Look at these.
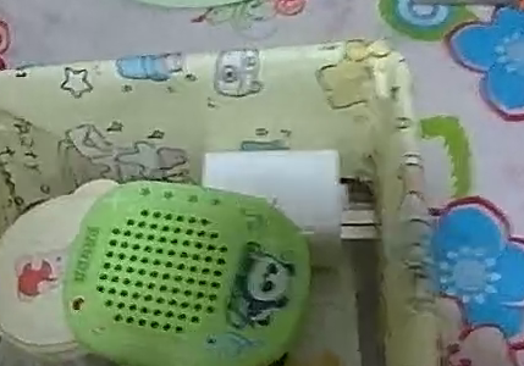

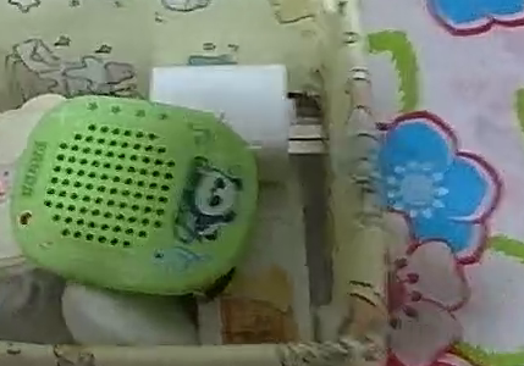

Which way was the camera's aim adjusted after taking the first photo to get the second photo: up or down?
Down
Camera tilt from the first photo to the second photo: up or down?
Down
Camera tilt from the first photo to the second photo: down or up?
Down
